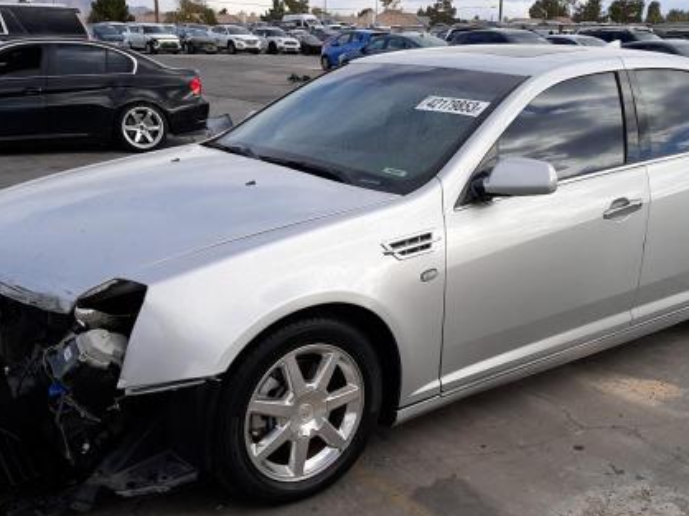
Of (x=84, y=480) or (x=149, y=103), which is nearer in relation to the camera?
(x=84, y=480)

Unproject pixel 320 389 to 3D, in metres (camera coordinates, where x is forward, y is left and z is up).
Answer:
(3.18, 0.09, -0.49)

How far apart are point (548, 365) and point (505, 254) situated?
0.69 metres

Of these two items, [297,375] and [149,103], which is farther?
[149,103]

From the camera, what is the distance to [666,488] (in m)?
3.39

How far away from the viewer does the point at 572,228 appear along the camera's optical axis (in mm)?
3810

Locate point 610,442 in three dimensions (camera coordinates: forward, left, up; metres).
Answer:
(3.76, -1.18, -0.81)

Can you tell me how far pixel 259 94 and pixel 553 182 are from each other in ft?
55.8

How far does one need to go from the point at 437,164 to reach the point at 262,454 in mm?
1348

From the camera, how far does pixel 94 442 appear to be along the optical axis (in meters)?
2.95

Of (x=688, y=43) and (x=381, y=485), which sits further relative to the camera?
(x=688, y=43)

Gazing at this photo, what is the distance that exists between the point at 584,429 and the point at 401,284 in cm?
126

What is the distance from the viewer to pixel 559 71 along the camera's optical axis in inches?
156

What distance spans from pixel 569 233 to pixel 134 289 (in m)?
1.94

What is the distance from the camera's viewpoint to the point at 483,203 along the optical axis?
3.52 metres

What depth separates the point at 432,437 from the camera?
3792mm

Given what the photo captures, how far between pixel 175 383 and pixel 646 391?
2.57 m

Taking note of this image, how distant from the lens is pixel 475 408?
4.08 m

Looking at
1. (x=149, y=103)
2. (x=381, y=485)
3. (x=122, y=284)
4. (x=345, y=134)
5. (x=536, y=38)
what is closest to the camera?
(x=122, y=284)

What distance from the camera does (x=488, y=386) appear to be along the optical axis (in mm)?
3750

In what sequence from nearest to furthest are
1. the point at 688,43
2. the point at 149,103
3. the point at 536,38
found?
the point at 149,103, the point at 688,43, the point at 536,38

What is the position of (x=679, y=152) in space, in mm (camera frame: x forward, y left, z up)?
(4363, -1687, 529)

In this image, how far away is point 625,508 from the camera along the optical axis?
3.25 metres
